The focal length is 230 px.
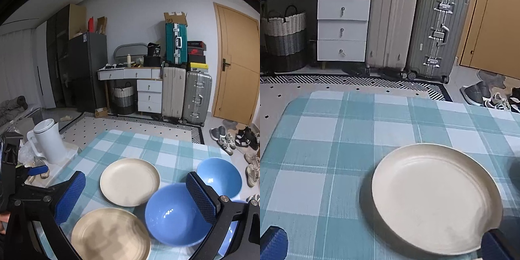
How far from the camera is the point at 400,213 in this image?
0.294 m

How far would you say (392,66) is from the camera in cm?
162.3

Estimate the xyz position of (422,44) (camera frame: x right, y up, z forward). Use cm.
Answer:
(22.7, 59.2, 151.9)

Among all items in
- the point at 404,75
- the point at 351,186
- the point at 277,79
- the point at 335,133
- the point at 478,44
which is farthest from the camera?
the point at 478,44

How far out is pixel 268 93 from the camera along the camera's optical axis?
1.305 meters

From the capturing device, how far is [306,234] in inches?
9.85

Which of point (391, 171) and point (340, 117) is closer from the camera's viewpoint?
point (391, 171)

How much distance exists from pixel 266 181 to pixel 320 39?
1373mm

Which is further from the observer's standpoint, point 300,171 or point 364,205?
point 300,171

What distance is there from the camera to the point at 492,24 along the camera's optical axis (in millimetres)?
1871

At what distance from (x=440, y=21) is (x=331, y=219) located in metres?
1.475

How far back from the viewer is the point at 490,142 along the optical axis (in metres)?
0.461

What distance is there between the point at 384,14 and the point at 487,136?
1.208m

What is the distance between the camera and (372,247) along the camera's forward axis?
252 mm

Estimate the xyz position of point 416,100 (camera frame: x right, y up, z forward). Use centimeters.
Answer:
(6.3, 6.9, 54.5)

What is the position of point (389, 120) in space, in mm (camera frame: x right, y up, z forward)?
(-1, 20, 466)

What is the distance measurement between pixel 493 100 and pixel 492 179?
4.623 feet

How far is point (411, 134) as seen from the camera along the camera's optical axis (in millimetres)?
441

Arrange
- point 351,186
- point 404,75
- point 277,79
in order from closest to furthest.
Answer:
point 351,186 → point 277,79 → point 404,75

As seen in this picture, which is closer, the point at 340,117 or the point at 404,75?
the point at 340,117

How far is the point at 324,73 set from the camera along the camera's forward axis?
158.7 centimetres

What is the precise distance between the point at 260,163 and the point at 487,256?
34.5cm

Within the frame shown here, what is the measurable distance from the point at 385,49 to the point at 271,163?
1362mm
